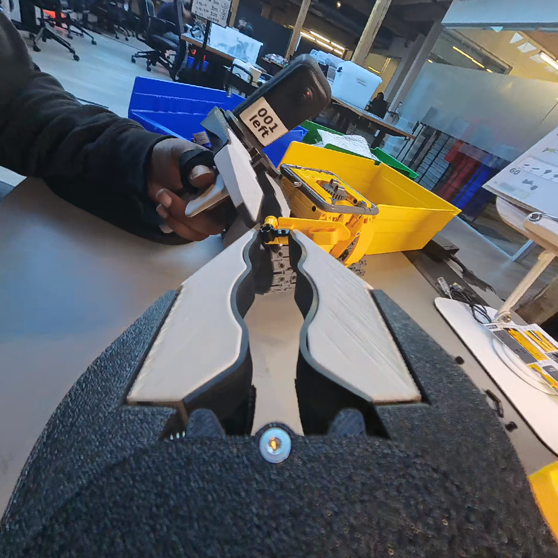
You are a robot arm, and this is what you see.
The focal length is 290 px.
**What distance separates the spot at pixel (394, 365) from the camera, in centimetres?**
7.2cm

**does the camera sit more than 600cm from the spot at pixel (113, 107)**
No

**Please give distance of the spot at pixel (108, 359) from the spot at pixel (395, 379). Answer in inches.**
2.8in

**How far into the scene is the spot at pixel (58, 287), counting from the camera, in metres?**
0.230m

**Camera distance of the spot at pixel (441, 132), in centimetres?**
482.2cm

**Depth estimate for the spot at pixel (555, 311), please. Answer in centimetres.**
199.2cm

